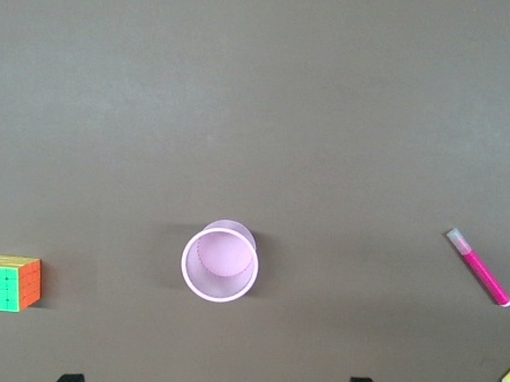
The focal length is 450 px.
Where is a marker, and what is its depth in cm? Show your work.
Position in the image: (469, 254)
Opposite edges: (450, 230), (507, 305)
Span in pixels = √((507 − 450)² + (305 − 230)²) = 94 px
Real span ≈ 13.2 cm
Distance = focal length × real span / span in pixels = 450 × 13.2 / 94 = 63.2 cm
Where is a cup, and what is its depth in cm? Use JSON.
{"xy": [218, 257], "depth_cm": 60.5}
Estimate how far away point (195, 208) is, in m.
0.611
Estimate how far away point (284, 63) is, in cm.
57.6
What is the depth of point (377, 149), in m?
0.589
